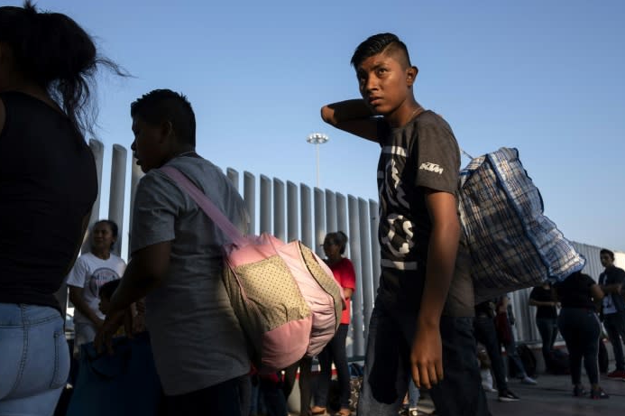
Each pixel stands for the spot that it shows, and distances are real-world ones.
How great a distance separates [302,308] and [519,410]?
17.2 ft

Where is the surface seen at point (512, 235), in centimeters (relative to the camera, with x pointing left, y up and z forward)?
(-60, -8, 173)

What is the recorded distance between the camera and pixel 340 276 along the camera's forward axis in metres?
6.32

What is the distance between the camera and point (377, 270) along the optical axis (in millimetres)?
8832

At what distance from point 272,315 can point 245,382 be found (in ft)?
4.25

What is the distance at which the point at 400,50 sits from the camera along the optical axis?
2072mm

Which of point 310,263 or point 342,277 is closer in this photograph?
point 310,263

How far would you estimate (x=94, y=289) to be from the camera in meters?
4.88

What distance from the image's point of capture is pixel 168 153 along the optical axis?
216 centimetres

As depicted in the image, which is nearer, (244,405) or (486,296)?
(486,296)

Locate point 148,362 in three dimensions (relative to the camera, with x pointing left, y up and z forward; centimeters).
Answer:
(62, -58, 216)

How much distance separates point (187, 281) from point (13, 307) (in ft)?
2.24

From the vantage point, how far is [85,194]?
4.84 feet

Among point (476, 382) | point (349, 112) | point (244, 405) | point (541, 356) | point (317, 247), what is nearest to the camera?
point (476, 382)

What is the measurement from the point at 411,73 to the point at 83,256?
12.8 ft

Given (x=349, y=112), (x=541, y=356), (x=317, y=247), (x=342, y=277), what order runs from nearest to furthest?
(x=349, y=112) < (x=342, y=277) < (x=317, y=247) < (x=541, y=356)

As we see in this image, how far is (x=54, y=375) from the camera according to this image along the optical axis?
1.33 m

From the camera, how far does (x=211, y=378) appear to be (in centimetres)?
179

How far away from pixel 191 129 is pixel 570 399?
6403 millimetres

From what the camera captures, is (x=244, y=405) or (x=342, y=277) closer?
(x=244, y=405)

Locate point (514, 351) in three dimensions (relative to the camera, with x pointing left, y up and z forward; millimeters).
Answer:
(-3262, -2316, 9317)

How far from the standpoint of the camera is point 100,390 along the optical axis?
7.02 ft

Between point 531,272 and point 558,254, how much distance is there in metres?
0.10
